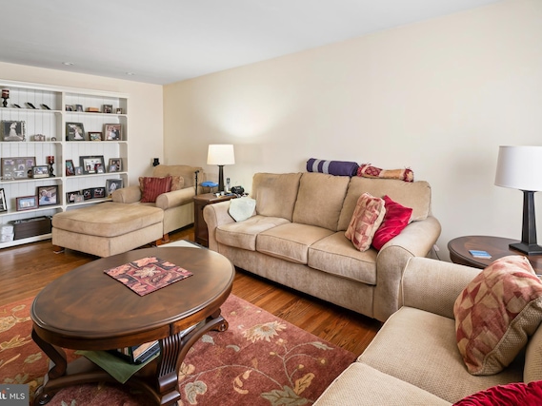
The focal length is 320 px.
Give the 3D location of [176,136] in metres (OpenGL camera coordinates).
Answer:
(-1.59, 1.12, -5.29)

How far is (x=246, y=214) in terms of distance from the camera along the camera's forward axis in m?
3.43

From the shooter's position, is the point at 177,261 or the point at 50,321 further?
the point at 177,261

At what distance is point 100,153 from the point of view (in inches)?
193

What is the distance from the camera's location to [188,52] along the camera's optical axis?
354 centimetres

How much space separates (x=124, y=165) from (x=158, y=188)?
114 centimetres

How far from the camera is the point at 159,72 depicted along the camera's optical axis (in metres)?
4.47

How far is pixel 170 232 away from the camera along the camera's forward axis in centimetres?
439

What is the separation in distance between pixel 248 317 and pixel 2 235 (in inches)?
136

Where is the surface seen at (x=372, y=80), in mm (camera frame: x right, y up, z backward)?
(981, 1185, -3050)

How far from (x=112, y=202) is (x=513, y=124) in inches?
179

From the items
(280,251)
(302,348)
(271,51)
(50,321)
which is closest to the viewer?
(50,321)

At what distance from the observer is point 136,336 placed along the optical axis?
1344 mm

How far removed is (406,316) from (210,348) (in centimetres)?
121

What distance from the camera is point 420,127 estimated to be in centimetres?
282

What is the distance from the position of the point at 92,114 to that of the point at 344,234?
4.03 meters

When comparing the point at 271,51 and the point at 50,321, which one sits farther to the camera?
the point at 271,51

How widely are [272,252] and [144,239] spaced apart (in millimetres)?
1807

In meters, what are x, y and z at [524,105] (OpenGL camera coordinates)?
(1.86, 0.72, -2.33)

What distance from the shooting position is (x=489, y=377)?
113 cm

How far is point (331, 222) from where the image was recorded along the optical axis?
9.95ft

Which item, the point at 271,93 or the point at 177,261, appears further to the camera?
the point at 271,93

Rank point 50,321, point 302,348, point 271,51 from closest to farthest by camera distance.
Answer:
point 50,321, point 302,348, point 271,51
